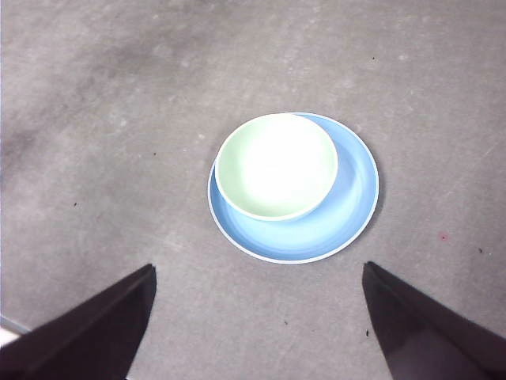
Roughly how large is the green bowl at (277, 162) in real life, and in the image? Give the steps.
Real size: about 13.8 cm
Opposite edges: (215, 167), (337, 167)
Size in the image = 337 - 215 = 122 px
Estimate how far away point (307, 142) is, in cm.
43.0
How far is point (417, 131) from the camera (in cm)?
45.7
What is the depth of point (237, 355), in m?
0.364
